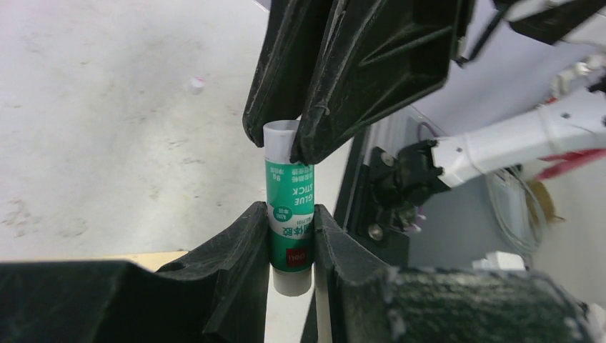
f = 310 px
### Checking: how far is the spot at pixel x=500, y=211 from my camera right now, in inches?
The camera is 31.4 in from the spot at pixel x=500, y=211.

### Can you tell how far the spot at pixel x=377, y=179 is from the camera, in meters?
0.564 m, roughly.

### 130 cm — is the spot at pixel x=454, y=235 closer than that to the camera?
Yes

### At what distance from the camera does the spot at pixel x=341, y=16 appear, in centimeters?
Estimated at 10.3 cm.

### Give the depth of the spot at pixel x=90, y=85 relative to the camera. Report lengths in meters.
About 0.386 m from the camera.

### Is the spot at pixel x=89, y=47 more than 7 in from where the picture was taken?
Yes

